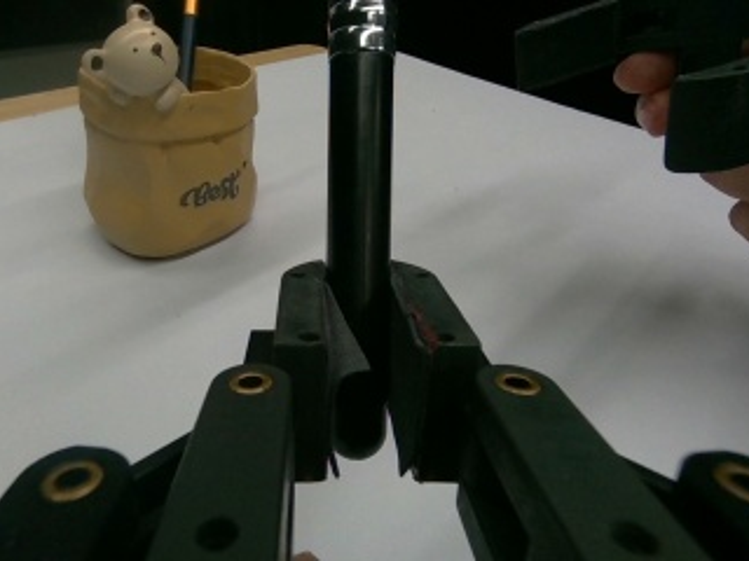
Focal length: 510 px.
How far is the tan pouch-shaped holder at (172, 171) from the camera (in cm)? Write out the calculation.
True size ~ 7.3 cm
Edges: (87, 157), (251, 148)
Size in pixels = sqrt((251 - 87)**2 + (157 - 148)**2) = 164 px
Depth = focal length * true size / size in pixels = 510 * 7.3 / 164 = 22.7 cm
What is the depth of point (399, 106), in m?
0.437
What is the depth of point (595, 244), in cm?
28.8
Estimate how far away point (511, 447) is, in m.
0.054
